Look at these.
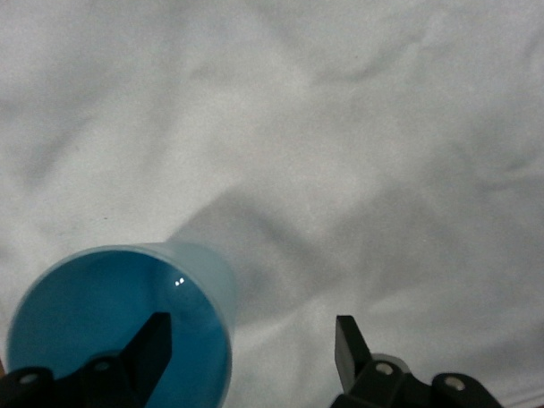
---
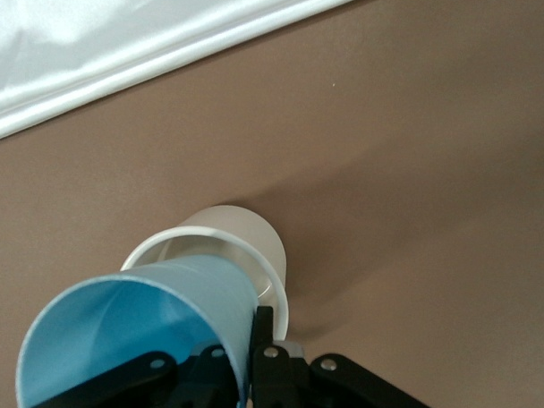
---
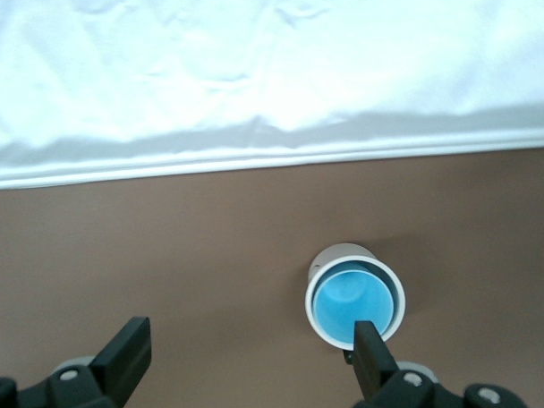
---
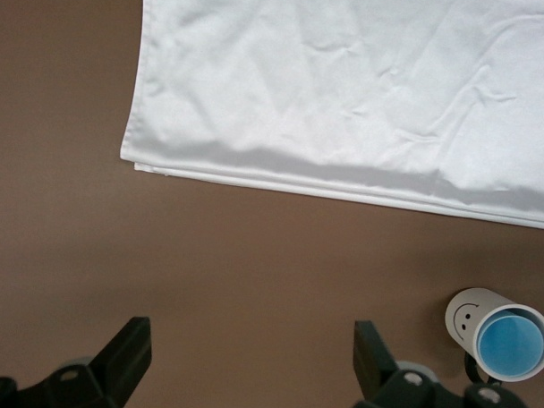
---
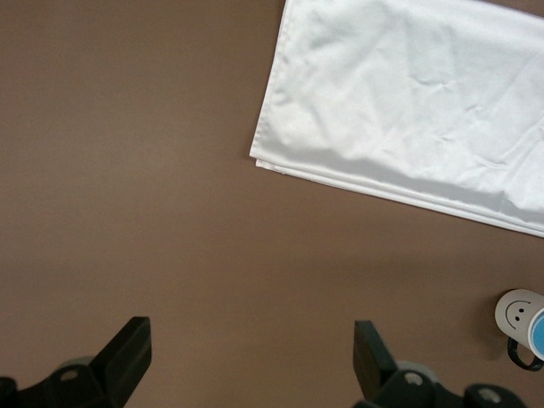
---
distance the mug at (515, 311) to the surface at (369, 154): 0.35 m
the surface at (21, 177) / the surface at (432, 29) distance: 0.72 m
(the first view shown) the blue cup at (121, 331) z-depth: 0.17 m
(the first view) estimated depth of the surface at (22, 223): 0.20 m
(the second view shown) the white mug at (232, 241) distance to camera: 0.18 m
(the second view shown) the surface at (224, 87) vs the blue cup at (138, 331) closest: The blue cup at (138, 331)
